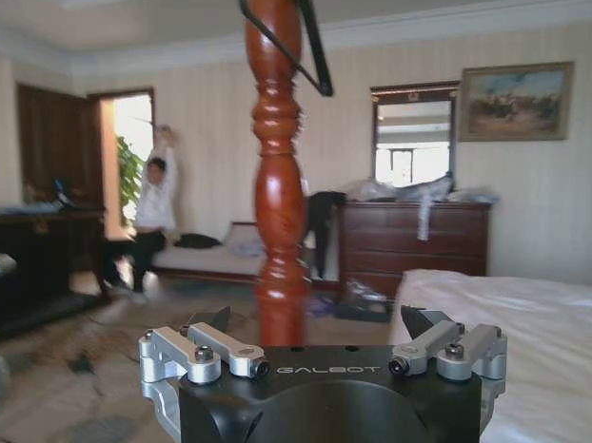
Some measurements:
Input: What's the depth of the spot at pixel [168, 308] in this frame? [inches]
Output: 120.6 inches or so.
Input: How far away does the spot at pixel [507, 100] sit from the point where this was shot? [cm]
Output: Around 312.5 centimeters.
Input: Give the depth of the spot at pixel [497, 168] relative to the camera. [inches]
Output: It's about 125.9 inches away.
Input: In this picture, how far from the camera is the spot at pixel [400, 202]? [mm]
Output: It's roughly 2997 millimeters from the lens.
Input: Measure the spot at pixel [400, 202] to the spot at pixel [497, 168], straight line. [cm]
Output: Around 96.4 centimeters.
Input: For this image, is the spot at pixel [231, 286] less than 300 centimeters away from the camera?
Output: no
